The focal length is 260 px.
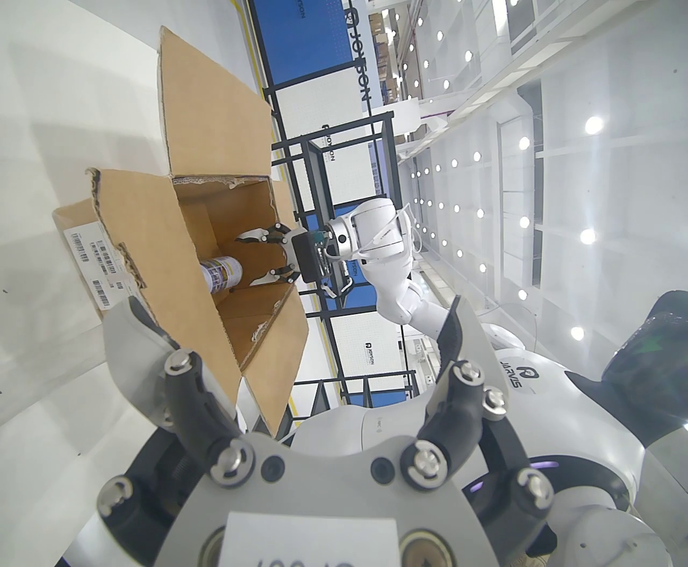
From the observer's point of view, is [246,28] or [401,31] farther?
[401,31]

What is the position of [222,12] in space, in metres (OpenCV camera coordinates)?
(-0.958, -2.484, 2.114)

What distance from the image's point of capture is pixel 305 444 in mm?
579

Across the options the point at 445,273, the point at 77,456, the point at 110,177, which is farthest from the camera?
the point at 445,273

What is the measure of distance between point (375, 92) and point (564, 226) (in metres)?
3.620

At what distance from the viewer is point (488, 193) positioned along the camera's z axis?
16.332 ft

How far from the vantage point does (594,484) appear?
11.55 inches

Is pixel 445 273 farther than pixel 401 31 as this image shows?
Yes

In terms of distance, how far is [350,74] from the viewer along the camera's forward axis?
2.727 metres

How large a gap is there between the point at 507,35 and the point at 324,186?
4731 millimetres

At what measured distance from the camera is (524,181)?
14.093 feet

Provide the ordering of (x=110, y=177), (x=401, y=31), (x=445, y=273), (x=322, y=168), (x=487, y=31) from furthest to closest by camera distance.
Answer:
(x=445, y=273) > (x=401, y=31) > (x=487, y=31) > (x=322, y=168) > (x=110, y=177)

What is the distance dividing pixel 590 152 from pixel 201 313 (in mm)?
5228

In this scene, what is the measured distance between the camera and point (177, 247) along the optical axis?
0.208 metres

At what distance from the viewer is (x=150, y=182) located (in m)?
0.182

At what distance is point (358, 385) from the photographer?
4.011m

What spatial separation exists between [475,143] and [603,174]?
2303 mm

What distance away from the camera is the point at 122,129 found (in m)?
0.362

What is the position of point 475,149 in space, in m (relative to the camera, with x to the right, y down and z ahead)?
(2.911, -2.748, 4.940)

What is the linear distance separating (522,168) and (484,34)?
7.247ft

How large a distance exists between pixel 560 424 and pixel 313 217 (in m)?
3.212

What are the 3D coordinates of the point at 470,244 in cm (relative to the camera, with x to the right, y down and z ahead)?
(317.3, -99.2, 568.3)

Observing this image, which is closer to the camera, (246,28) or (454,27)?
(246,28)
